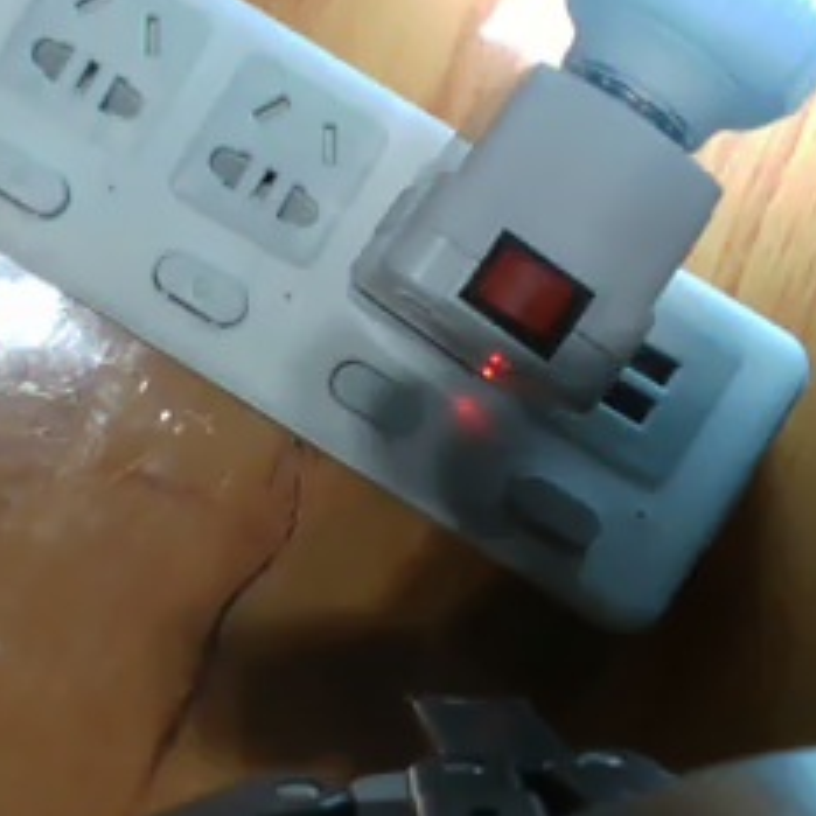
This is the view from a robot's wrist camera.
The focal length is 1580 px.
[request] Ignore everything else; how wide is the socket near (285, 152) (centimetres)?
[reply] 3.4 centimetres.
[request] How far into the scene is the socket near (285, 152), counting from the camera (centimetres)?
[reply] 33.0 centimetres.
